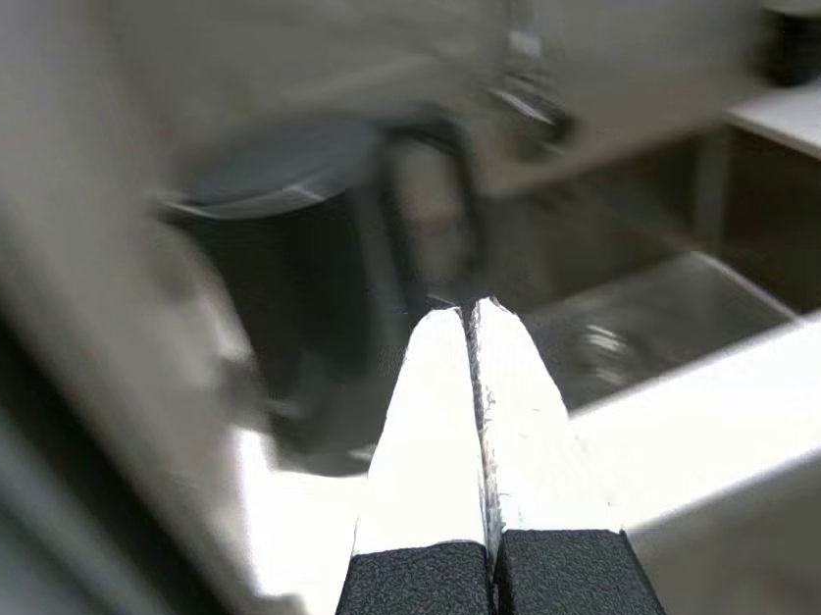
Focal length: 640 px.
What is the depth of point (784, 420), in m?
0.43
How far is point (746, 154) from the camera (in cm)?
80.0
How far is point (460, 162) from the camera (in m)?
0.43
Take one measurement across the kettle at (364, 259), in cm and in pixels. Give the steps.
Physical span ≈ 18.7 cm
Endpoints: (241, 323), (478, 202)
Span in the image = √((478 - 241)² + (323 - 202)²) = 266 px
